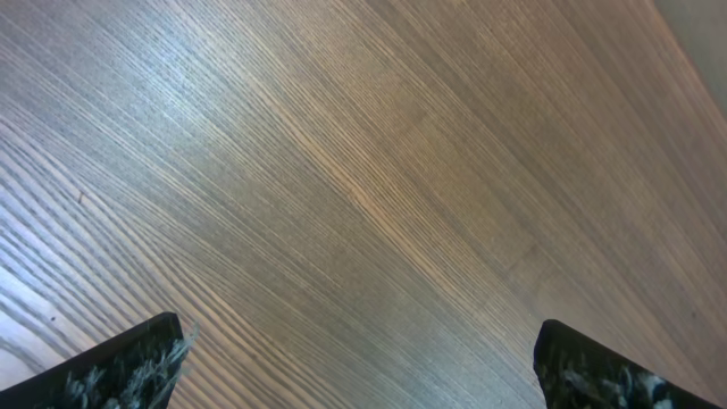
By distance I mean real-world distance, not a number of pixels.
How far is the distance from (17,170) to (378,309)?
10.71 inches

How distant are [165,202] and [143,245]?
0.03 metres

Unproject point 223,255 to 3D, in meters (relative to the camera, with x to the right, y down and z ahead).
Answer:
(-0.105, 0.037, 0.274)

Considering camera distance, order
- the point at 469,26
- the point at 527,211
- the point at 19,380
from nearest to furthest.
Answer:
1. the point at 19,380
2. the point at 469,26
3. the point at 527,211

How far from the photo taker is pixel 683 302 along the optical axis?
41.7 centimetres

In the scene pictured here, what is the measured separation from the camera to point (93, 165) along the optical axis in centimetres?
24.8

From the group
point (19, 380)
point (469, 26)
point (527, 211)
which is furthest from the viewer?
point (527, 211)

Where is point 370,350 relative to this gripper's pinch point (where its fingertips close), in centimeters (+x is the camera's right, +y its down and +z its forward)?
(0.7, 8.9, 21.6)

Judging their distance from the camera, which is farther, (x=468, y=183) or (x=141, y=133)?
(x=468, y=183)

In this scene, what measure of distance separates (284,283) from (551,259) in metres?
0.26

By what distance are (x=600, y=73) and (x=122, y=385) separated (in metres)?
0.45

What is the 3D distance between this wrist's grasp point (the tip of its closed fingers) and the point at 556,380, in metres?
0.05

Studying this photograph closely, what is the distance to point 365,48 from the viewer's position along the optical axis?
29.9 centimetres

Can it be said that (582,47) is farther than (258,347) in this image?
Yes

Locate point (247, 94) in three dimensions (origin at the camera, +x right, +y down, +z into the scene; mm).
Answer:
(-88, -83, 275)

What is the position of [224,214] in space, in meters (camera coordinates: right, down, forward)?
(-0.104, 0.006, 0.274)

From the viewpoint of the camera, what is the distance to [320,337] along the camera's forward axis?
298 millimetres

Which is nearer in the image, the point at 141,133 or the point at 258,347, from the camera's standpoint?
the point at 141,133

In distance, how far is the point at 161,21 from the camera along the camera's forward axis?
0.842 feet

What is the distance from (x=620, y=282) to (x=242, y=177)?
1.296 feet

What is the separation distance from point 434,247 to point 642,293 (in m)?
0.26

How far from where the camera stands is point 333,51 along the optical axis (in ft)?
0.96

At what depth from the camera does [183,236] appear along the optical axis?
0.873 ft

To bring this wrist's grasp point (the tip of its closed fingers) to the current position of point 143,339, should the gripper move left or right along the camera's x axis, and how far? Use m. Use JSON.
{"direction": "left", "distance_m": 0.046}

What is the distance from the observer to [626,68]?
1.244ft

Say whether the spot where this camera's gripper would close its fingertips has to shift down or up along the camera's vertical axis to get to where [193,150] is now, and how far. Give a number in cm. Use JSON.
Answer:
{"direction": "up", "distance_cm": 7.4}

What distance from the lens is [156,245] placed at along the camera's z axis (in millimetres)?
261
